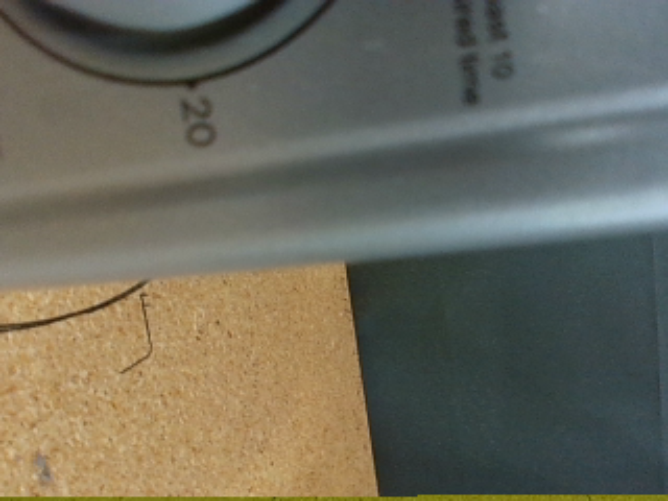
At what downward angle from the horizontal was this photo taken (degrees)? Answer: 20 deg.
